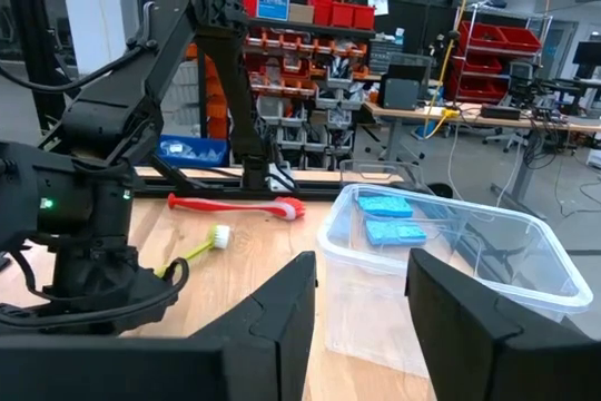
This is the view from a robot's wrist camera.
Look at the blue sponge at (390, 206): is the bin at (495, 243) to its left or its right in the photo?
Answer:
right
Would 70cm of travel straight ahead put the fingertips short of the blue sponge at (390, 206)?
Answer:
no
